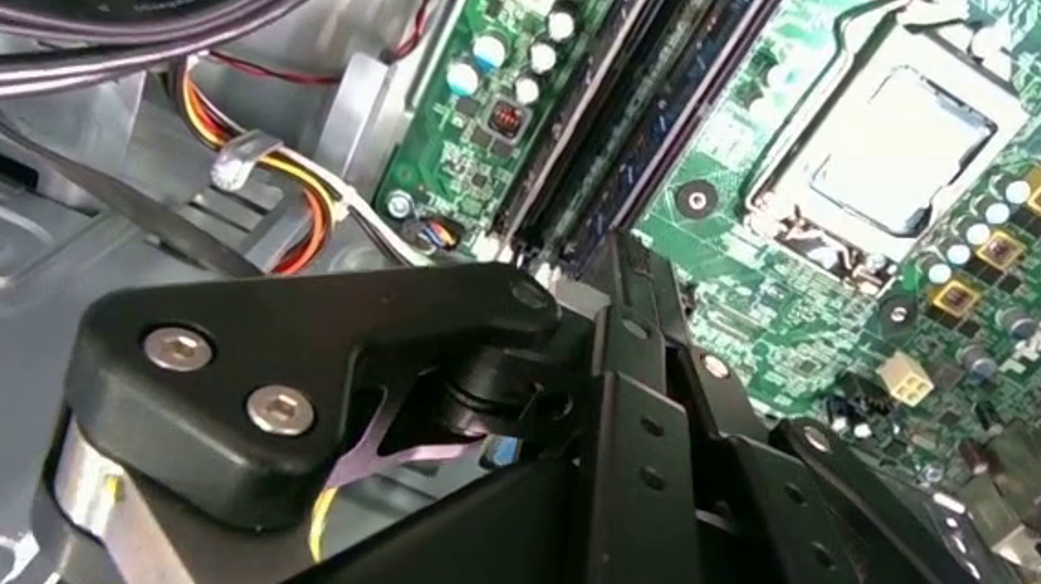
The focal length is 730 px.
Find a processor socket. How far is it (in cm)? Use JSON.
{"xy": [908, 119], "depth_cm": 18.9}
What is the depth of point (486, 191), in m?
0.209
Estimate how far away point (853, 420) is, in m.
0.238
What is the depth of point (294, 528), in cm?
7.6
